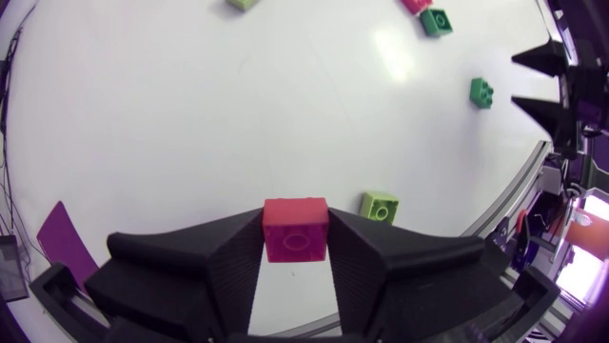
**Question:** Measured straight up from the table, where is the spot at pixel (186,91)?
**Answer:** ~0.0 cm

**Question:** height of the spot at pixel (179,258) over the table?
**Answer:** ~15.8 cm

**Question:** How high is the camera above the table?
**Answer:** ~19.4 cm

